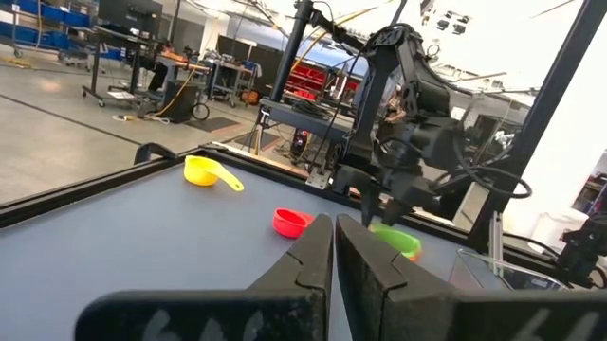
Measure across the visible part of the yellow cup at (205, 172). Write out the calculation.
True size ≈ 10.1 cm
Opposite edges: (184, 169), (233, 176)
Size in the image = √((233 - 184)² + (176 - 169)²) = 49 px
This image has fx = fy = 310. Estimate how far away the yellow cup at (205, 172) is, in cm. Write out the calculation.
Depth = focal length · true size / size in the image = 310 · 10.1 / 49 = 63.9 cm
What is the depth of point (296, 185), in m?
0.778
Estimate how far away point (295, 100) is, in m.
1.251
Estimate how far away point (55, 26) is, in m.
4.528
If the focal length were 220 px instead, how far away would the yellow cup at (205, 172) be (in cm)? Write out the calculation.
Depth = focal length · true size / size in the image = 220 · 10.1 / 49 = 45.3 cm
